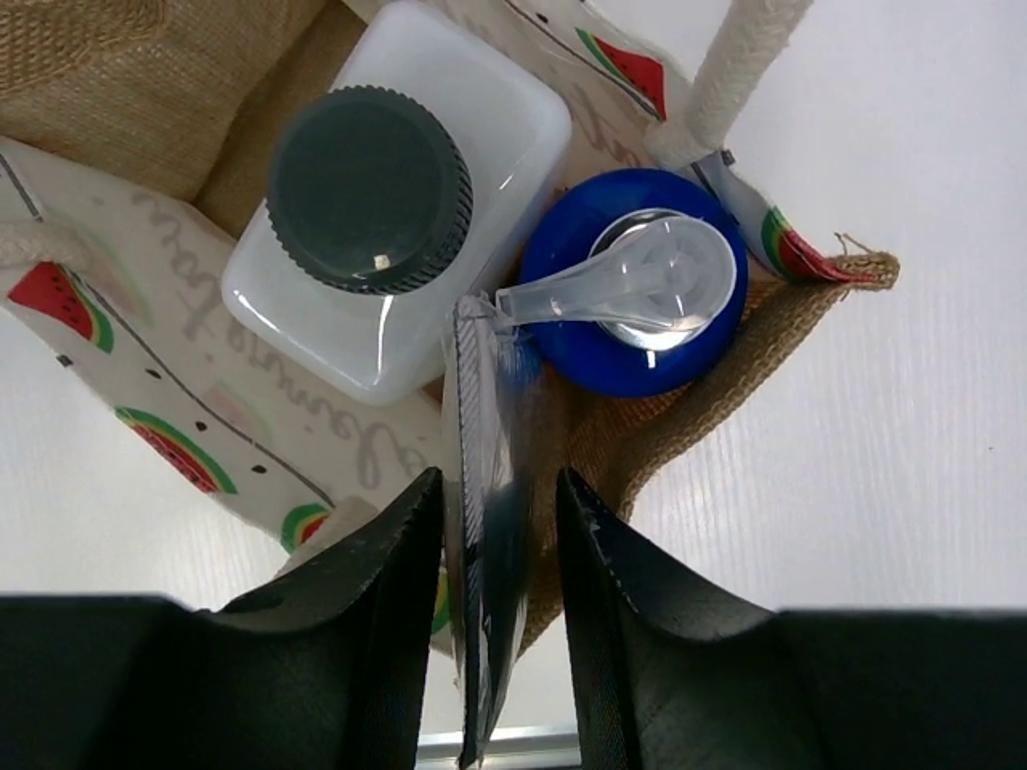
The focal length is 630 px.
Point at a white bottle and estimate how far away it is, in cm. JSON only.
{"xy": [411, 183], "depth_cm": 10.5}
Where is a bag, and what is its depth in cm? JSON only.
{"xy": [105, 105], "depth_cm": 17.0}
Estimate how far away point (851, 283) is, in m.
0.129
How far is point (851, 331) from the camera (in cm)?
27.7
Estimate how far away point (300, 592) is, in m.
0.077
